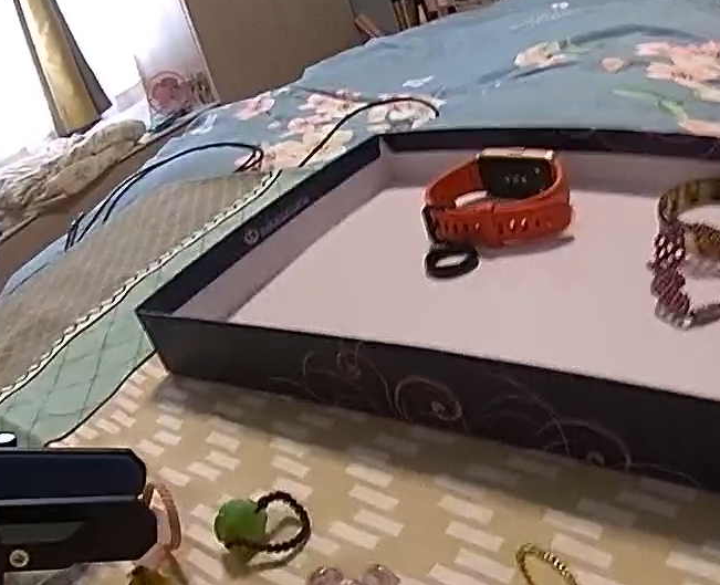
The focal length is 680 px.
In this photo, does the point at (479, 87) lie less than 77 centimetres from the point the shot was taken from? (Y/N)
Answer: N.
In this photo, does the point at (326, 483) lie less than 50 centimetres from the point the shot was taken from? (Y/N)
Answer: Y.
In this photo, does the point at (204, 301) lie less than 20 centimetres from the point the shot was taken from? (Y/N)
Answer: N.
